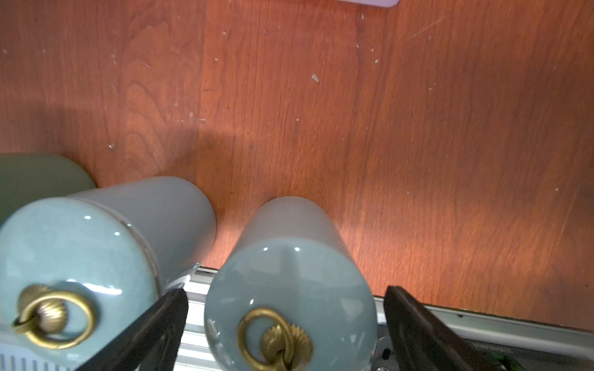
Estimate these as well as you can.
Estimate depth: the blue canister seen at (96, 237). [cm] 9 cm
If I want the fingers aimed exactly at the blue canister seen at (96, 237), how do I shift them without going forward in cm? Left: 8 cm, then up: 3 cm
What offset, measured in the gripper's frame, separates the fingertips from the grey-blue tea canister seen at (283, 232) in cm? Left: 0 cm, then up: 3 cm, then forward: 1 cm
